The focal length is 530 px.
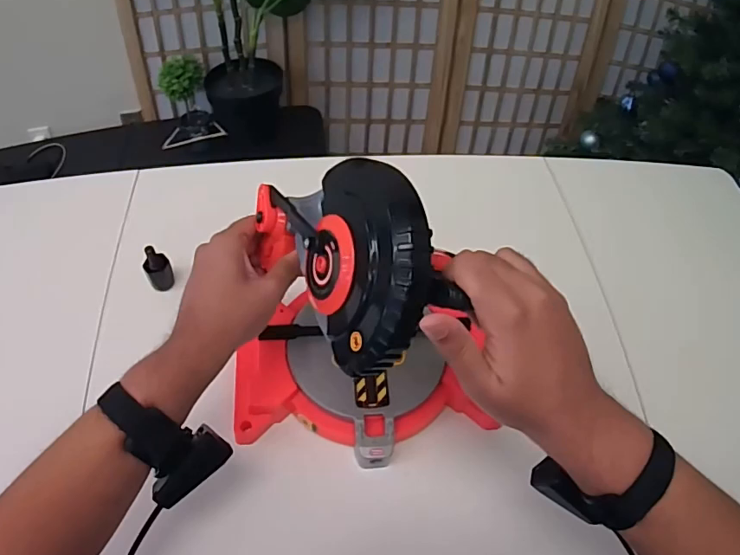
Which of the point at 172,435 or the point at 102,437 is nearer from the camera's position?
the point at 102,437

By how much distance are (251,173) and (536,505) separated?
21.87 inches

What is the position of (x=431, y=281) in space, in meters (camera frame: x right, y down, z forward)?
(0.035, 0.002, 0.300)

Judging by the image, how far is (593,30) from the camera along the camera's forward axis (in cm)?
119.5

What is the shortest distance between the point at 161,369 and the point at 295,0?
3.203 ft

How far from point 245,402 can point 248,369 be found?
3.4cm

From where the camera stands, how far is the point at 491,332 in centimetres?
29.3

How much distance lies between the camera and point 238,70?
111.1 cm

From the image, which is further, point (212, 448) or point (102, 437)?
point (212, 448)

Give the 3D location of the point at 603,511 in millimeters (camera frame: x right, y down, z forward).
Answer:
(161, 156, 310)

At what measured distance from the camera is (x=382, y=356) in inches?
12.14

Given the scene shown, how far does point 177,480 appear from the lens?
0.350 m

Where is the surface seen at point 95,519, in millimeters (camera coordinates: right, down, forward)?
(-178, 160, 289)

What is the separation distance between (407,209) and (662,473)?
0.234 metres

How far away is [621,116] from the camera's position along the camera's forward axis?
3.777 ft

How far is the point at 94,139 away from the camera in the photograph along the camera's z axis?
3.917ft

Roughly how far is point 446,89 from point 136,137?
0.796 meters

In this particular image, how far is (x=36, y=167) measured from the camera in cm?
109.8

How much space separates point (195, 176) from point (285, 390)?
0.371 meters

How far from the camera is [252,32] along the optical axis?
1.015 meters

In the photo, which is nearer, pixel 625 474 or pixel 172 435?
pixel 625 474
